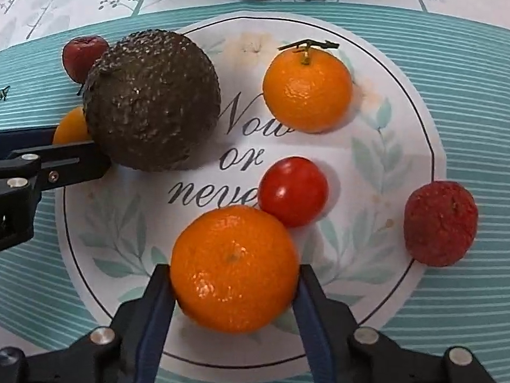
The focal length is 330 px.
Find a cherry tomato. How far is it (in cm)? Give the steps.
Position in the image: (292, 191)
Opposite edges: (267, 170), (323, 212)
Size in the image = sqrt((323 - 267)^2 + (212 - 170)^2) = 70 px
Real size: about 2.7 cm
Depth = focal length * real size / size in the image = 330 * 2.7 / 70 = 12.7 cm
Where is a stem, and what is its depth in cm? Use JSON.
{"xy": [306, 56], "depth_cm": 12.8}
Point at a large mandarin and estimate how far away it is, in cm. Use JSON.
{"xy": [232, 269], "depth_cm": 10.1}
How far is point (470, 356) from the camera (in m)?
0.061
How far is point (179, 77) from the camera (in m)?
0.117
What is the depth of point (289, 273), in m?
0.106
